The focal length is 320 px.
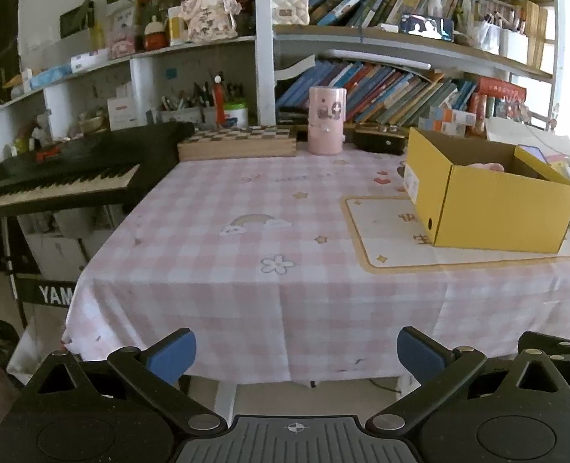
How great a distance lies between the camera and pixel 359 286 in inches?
13.37

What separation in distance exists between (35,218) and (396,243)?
1421mm

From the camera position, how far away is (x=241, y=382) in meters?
0.44

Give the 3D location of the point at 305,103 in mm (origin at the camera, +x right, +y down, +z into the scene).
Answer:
(57, -376, 870)

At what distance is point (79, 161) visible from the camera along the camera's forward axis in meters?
0.73

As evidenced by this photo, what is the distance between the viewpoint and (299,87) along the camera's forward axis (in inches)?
33.42

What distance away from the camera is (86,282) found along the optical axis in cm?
35.8

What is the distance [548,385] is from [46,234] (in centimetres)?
151.6

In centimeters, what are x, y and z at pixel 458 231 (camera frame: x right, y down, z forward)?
(22.8, -0.3, 37.2)

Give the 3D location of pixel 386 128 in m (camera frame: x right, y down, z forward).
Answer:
(0.252, -0.263, 0.737)

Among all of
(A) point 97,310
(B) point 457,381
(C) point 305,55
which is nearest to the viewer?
(B) point 457,381

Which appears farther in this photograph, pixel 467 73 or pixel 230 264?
pixel 467 73

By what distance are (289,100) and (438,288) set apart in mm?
717

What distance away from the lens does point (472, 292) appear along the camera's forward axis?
1.102ft

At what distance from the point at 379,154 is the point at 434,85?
1.125 feet

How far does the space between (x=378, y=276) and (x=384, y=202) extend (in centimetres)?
20.1

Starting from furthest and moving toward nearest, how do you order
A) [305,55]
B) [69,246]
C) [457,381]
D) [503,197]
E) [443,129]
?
[69,246], [305,55], [443,129], [503,197], [457,381]

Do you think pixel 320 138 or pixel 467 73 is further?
pixel 467 73

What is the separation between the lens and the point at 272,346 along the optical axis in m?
0.39

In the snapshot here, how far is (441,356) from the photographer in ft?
0.30

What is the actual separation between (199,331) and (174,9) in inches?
33.17

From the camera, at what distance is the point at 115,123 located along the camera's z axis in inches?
35.93

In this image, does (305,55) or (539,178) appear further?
(305,55)
